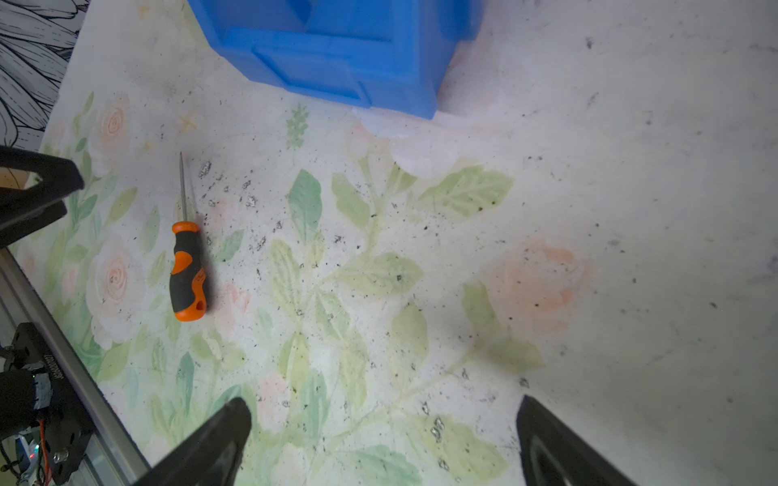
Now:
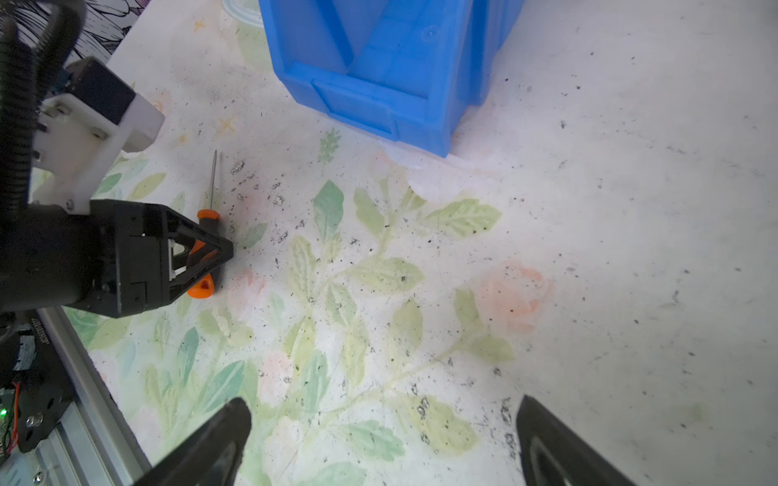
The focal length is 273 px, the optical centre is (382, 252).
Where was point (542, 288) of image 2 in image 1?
[575, 272]
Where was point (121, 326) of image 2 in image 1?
[122, 356]
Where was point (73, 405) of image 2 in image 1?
[94, 436]
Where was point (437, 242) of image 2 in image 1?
[435, 228]
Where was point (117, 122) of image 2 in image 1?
moved
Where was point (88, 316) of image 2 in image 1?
[92, 348]
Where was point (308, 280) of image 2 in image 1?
[293, 290]
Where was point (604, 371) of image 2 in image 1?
[669, 375]
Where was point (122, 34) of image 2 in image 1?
[75, 38]
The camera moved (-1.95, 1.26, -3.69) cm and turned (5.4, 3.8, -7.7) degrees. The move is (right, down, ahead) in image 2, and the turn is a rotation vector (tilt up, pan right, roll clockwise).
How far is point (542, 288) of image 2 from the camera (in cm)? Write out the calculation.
Match in image 1: (575, 272)
Lens distortion: small
Without the rotation = (575, 272) rotated by (-5.4, -3.8, 7.7) degrees = (546, 321)
Shift in y = 321 - 288 = 33 px
Pixels from centre = 321 - 252 = 69 px
Depth = (focal length · move down - pixels from centre · move ahead) / shift = (273 · 1.26 - 69 · (-3.69)) / 33 = (343.98 - (-254.61)) / 33 = 598.59 / 33 = 18.1 cm
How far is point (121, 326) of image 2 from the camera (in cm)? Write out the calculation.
Match in image 1: (122, 356)
Lens distortion: small
Without the rotation = (122, 356) rotated by (-5.4, -3.8, 7.7) degrees = (59, 354)
Shift in x = 59 - 121 = -62 px
Pixels from centre = 59 - 382 = -323 px
Depth = (focal length · move right - pixels from centre · move ahead) / shift = (273 · (-1.95) - (-323) · (-3.69)) / (-62) = (-532.35 - 1191.87) / (-62) = -1724.22 / (-62) = 27.8 cm
